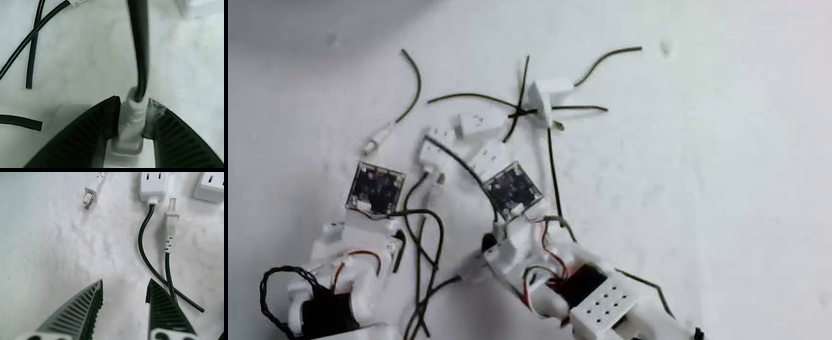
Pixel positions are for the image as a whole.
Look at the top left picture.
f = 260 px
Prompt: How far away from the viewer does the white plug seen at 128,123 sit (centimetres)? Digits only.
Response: 12.2

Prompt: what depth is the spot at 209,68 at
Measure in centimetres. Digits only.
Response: 14.5

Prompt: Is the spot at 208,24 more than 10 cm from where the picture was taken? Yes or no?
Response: Yes.

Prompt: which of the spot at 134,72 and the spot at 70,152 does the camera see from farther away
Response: spot at 134,72

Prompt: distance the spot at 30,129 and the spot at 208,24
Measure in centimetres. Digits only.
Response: 11.8

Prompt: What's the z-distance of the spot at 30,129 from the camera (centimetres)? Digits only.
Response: 15.4

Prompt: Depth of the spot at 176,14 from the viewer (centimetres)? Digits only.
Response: 15.3

